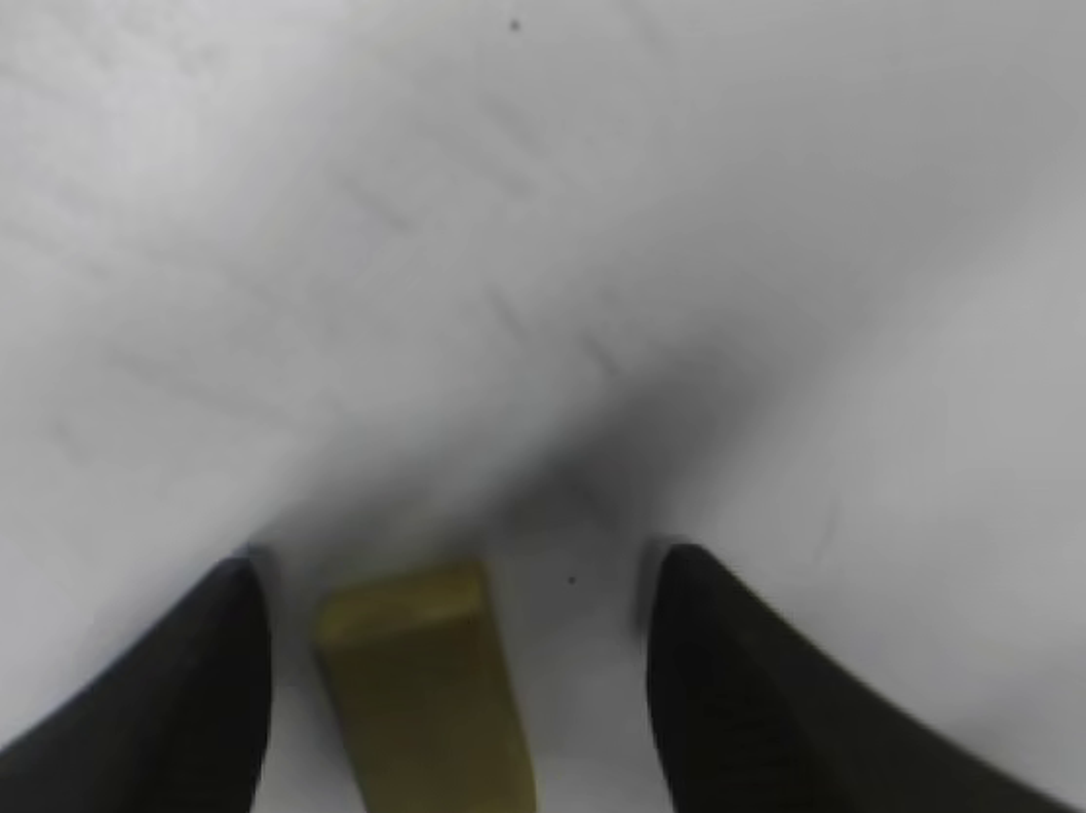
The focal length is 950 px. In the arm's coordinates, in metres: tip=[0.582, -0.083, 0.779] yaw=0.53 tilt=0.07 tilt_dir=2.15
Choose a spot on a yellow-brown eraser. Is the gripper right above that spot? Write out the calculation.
Yellow-brown eraser: at (426, 700)
Going straight down, the gripper lands at: (464, 633)
Offset right in the picture ≈ -0.005 m
Offset up in the picture ≈ -0.005 m
Picture right, in the arm's axes = (cos(yaw), sin(yaw)) = (cos(0.53), sin(0.53)) = (0.863, 0.506)
Picture up, in the arm's axes = (-sin(yaw), cos(yaw)) = (-0.506, 0.863)
Move = offset right · picture right + offset up · picture up = -0.005 · (0.863, 0.506) + (-0.005) · (-0.506, 0.863) = (-0.002, -0.007) m
New position = tip + move = (0.582, -0.083) + (-0.002, -0.007) = (0.580, -0.090) m
Distance to move = √((-0.002)² + (-0.007)²) = 0.007 m
Lined up (within 0.02 m)? 0.007 < 0.02, so yes
